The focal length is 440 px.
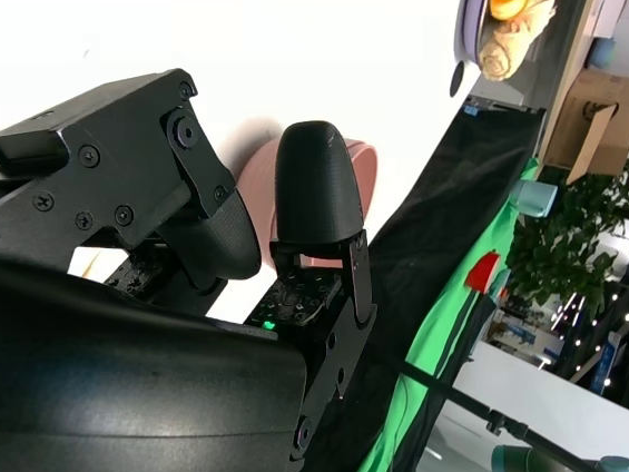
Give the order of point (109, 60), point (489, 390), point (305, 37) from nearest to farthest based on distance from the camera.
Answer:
1. point (109, 60)
2. point (305, 37)
3. point (489, 390)

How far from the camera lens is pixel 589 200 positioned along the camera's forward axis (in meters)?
3.059

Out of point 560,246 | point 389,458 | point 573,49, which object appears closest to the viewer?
point 389,458

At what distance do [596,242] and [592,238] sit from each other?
0.059m

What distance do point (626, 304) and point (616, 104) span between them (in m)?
3.558

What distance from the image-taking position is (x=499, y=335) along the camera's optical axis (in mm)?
4521

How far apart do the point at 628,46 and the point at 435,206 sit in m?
1.418

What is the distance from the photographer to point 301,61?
1.196 feet

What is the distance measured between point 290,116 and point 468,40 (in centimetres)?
37.0

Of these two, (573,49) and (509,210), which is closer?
(509,210)

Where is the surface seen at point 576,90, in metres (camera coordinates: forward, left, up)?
(1.688, -1.008, 0.560)

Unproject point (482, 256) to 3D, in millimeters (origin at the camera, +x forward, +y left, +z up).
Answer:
(931, -358, -44)

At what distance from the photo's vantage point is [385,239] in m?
0.925

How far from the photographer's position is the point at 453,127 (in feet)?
3.245

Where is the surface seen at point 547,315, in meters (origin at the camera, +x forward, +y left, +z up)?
(4.476, -2.406, -0.824)

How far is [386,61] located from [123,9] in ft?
1.105

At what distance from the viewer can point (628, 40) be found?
1707mm

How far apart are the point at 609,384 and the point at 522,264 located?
94.73 inches

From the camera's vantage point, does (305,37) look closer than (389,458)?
Yes

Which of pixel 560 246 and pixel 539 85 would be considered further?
pixel 560 246

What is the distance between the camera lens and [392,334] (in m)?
0.949

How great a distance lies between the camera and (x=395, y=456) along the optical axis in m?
1.160

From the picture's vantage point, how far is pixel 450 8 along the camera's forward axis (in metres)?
0.574
